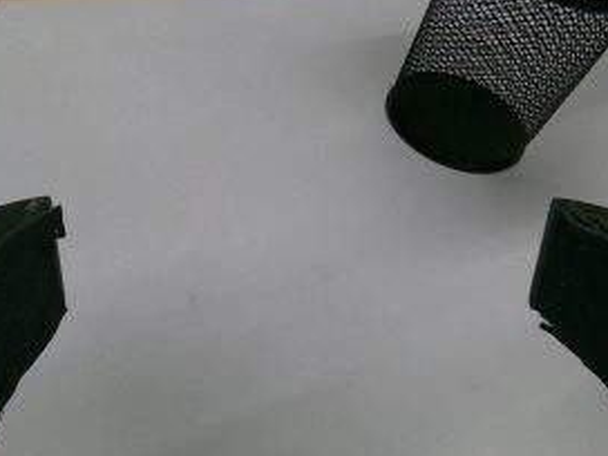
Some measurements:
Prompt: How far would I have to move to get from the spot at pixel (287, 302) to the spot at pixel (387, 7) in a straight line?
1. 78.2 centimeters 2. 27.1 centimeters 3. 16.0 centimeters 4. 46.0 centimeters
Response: 2.

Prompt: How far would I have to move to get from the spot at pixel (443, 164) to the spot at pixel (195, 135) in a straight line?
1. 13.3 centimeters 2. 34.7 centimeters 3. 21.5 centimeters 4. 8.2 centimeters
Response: 1.

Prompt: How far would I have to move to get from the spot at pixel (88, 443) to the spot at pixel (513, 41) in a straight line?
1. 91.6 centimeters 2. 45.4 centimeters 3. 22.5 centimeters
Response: 3.

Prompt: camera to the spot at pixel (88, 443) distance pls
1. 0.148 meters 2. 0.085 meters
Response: 1.

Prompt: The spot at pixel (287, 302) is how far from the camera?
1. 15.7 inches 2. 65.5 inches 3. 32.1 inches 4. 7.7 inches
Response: 4.

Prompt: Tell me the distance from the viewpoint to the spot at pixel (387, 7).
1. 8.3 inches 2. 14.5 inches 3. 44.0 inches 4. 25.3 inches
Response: 2.

